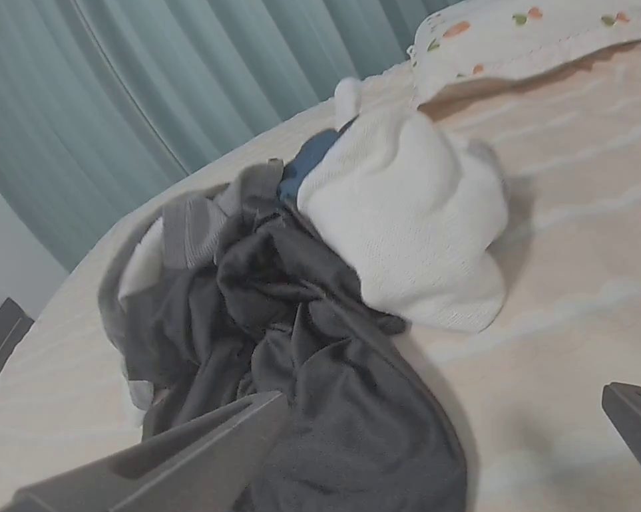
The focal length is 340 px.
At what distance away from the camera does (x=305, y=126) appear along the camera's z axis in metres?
0.90

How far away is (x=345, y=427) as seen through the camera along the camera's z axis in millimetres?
187

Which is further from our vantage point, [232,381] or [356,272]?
[232,381]

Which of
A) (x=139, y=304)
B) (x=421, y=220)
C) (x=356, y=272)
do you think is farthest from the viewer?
(x=139, y=304)

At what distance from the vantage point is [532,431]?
133 millimetres

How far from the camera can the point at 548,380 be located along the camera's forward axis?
0.470 feet

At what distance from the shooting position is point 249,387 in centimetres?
25.5

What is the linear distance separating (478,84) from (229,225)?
0.37 meters

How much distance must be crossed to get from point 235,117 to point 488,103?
4.503 feet

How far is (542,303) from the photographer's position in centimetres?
17.3

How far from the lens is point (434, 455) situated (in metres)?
0.14

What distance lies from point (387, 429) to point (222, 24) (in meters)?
1.58

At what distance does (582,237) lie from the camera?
18.3cm

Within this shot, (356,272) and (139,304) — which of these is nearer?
(356,272)

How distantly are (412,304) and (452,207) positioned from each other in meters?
0.06

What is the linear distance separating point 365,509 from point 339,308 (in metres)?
0.12

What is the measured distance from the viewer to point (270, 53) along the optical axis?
52.14 inches

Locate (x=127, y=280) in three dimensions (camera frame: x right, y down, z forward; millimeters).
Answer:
(-177, 24, 314)

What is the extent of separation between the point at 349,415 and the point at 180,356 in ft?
0.56

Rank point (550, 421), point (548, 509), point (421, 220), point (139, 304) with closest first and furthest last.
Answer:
point (548, 509)
point (550, 421)
point (421, 220)
point (139, 304)

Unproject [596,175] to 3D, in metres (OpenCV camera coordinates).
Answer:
(0.213, -0.062, 0.207)

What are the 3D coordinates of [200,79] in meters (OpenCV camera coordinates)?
(-0.575, -0.755, 1.457)

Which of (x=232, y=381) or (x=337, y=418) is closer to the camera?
(x=337, y=418)
